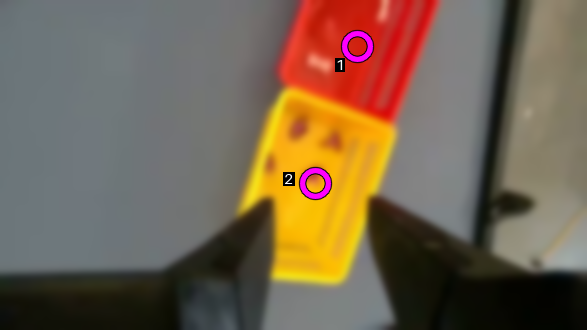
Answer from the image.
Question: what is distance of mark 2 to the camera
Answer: In camera coordinates, mark 2 has a depth of 30.8 centimeters.

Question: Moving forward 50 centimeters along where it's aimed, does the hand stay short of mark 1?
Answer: no

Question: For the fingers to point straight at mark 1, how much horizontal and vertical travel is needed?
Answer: The alignment correction needed for mark 1 in the end effector's frame is 5.3 centimeters right and 6.1 centimeters up.

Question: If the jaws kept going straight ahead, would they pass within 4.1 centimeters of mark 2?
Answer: no

